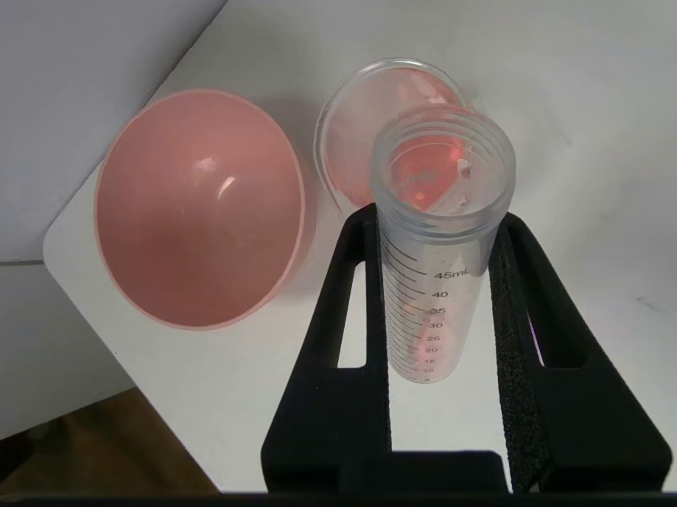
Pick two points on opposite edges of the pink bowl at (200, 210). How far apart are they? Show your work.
True size ≈ 14.8 cm
Opposite edges: (201, 90), (201, 329)
Size in the image = 329 - 90 = 239 px
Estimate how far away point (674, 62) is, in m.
0.297
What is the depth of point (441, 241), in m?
0.106
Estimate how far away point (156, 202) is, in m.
0.341
